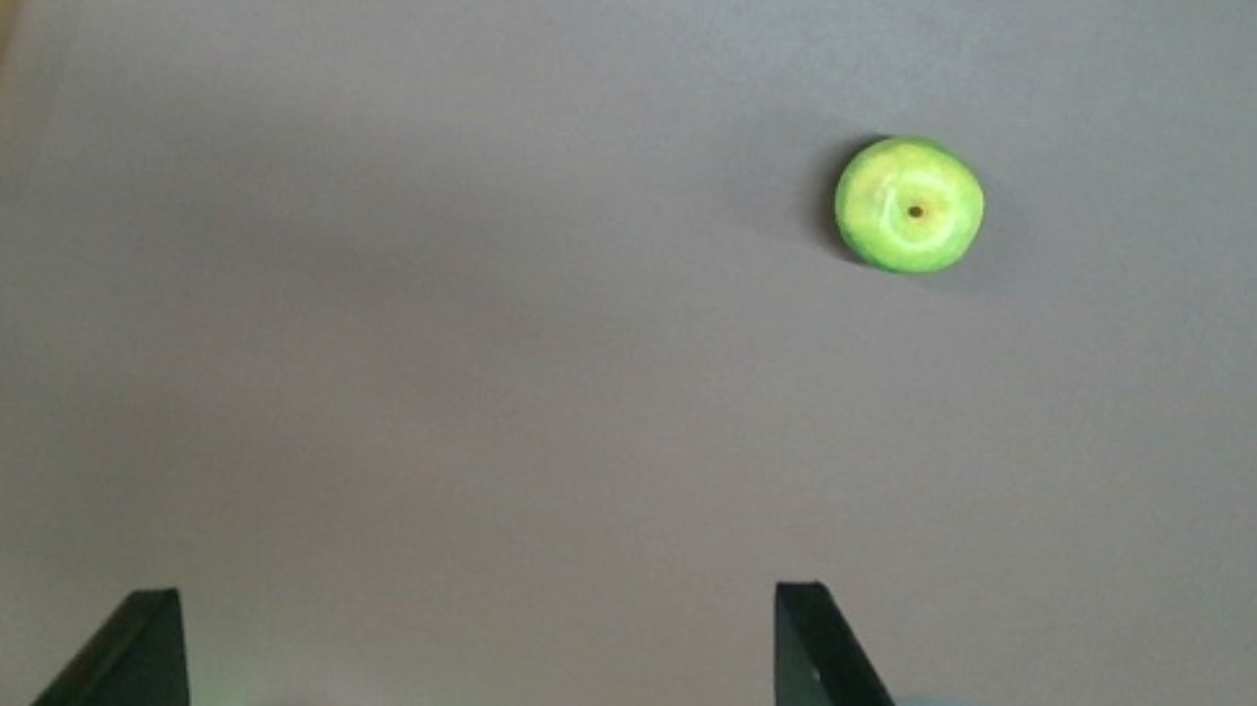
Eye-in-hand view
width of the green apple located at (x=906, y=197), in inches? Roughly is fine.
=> It measures about 3in.
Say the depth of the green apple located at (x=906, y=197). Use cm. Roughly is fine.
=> Looks like 57cm.
